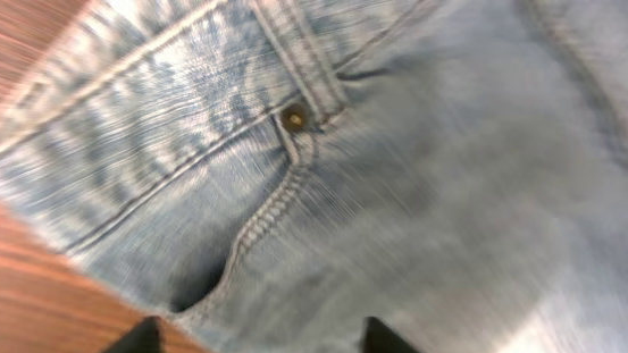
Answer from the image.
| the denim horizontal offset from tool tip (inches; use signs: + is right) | 3 |
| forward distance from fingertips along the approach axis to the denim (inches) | 3 |
